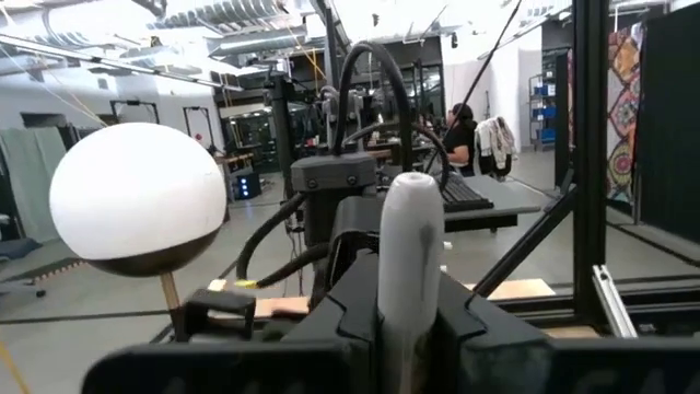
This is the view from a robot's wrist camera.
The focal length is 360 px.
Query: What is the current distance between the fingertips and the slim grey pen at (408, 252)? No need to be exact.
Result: ~0.04 metres
